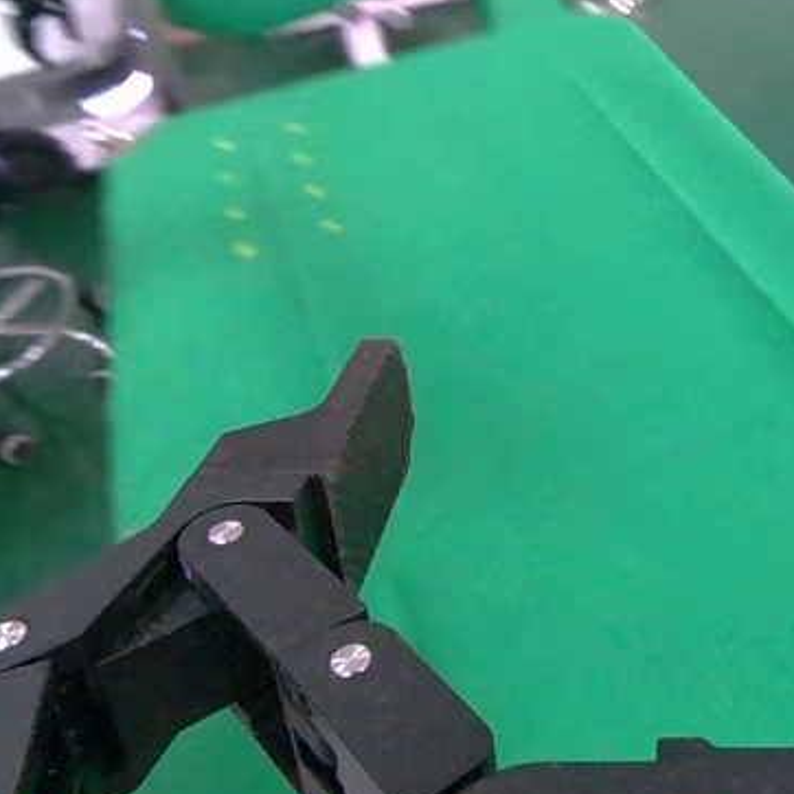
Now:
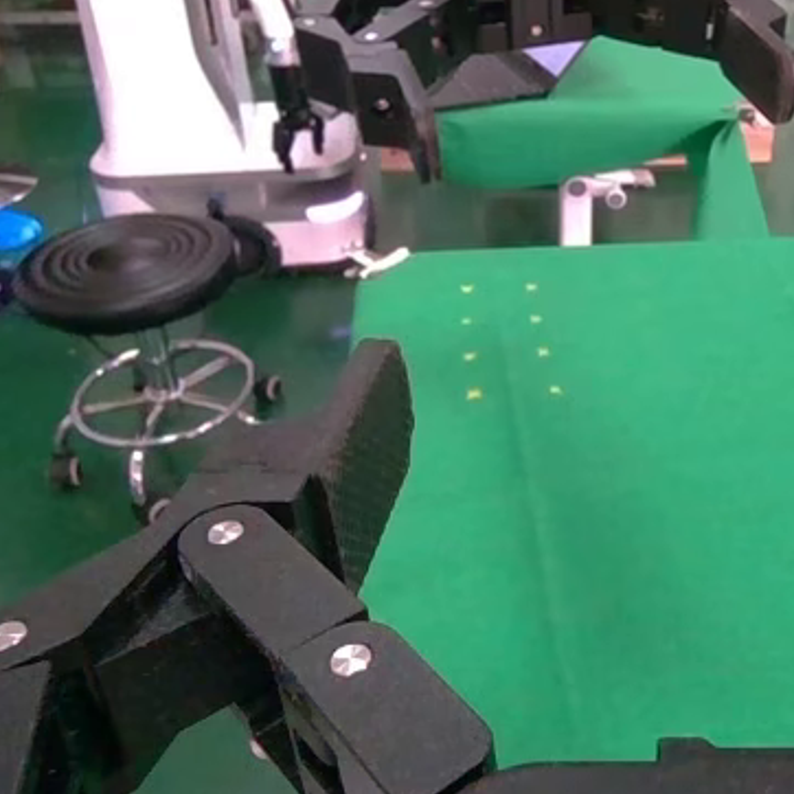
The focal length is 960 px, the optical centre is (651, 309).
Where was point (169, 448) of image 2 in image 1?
[10, 385]
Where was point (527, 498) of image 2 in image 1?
[311, 346]
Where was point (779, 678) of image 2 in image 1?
[581, 460]
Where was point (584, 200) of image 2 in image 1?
[365, 25]
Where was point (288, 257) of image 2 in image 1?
[83, 160]
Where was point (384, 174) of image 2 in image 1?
[173, 48]
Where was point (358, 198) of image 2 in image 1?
[143, 80]
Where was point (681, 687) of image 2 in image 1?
[484, 492]
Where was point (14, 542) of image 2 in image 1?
out of view
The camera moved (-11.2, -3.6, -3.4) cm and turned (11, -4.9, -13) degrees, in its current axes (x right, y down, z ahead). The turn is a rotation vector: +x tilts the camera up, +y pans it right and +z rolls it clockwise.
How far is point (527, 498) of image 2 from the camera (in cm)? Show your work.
Match in image 1: (311, 346)
Lens distortion: small
With the camera's turn undone = (311, 346) rotated by (-11, 4.9, 13) degrees = (375, 461)
Shift in x = 375 - 527 = -152 px
Pixels from centre = 375 - 651 = -276 px
Depth = (focal length × move right - pixels from centre × move ahead) / shift = (960 × (-11.2) - (-276) × (-3.4)) / (-152) = (-10752 - 938.4) / (-152) = -11690.4 / (-152) = 76.9 cm
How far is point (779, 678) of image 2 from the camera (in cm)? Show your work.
Match in image 1: (581, 460)
Lens distortion: small
With the camera's turn undone = (581, 460) rotated by (-11, 4.9, 13) degrees = (606, 643)
Shift in x = 606 - 779 = -173 px
Pixels from centre = 606 - 651 = -45 px
Depth = (focal length × move right - pixels from centre × move ahead) / shift = (960 × (-11.2) - (-45) × (-3.4)) / (-173) = (-10752 - 153) / (-173) = -10905 / (-173) = 63.0 cm
